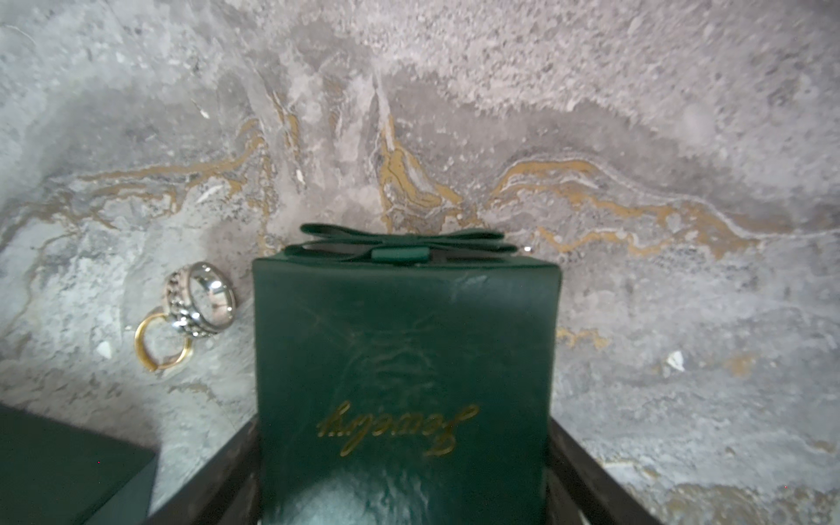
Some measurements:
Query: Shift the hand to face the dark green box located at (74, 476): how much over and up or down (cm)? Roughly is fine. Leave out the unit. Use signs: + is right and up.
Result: -10, -1
